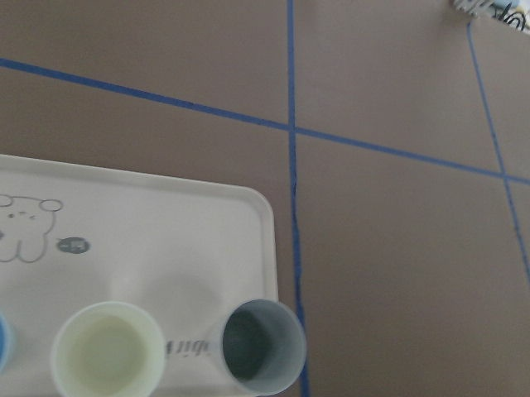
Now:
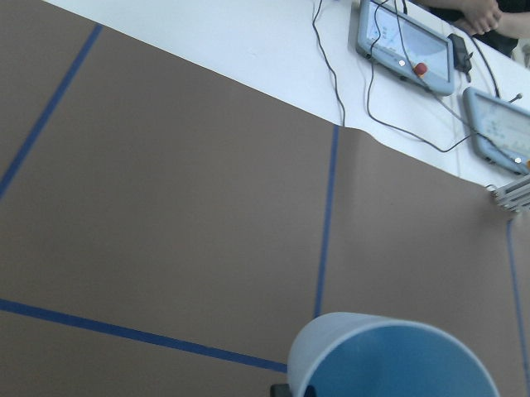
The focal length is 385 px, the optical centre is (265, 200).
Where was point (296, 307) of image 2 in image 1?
[270, 79]
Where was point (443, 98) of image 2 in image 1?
out of view
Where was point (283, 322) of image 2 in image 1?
[259, 89]
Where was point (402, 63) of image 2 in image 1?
out of view
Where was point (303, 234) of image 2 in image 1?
[269, 21]
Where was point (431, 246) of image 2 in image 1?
[394, 38]
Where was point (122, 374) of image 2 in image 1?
[114, 119]
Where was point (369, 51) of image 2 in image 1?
out of view
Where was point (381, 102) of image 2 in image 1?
out of view
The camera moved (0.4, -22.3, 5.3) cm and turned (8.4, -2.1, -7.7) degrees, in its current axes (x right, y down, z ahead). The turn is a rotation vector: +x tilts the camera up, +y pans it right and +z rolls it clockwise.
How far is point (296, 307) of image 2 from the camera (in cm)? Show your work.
Match in image 1: (270, 79)
Lens distortion: small
With the camera's turn undone = (270, 79) rotated by (-8.4, 2.1, 7.7) degrees = (296, 141)
Disparity in y = 141 - 307 = -166 px
Pixels from centre = 141 - 200 = -59 px
Depth = (focal length * move down - pixels from centre * move ahead) / disparity = (385 * (-22.3) - (-59) * 5.3) / (-166) = (-8585.5 - (-312.7)) / (-166) = -8272.8 / (-166) = 49.8 cm
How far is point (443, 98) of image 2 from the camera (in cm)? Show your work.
Match in image 1: out of view, so can't triangulate
Depth by eye ~ 102.1 cm
